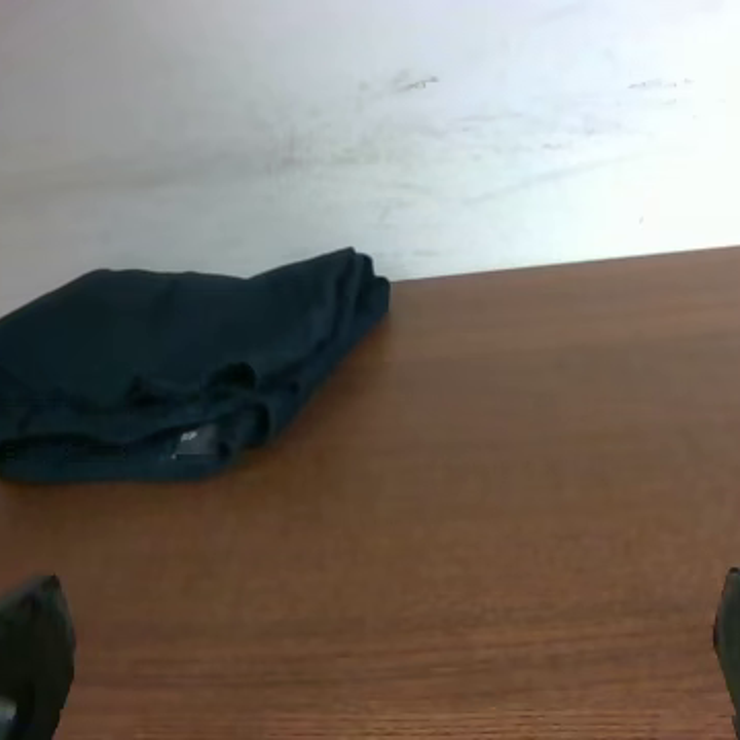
**Question:** Are my fingertips within 1000 millimeters of the navy garment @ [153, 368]?
**Answer:** yes

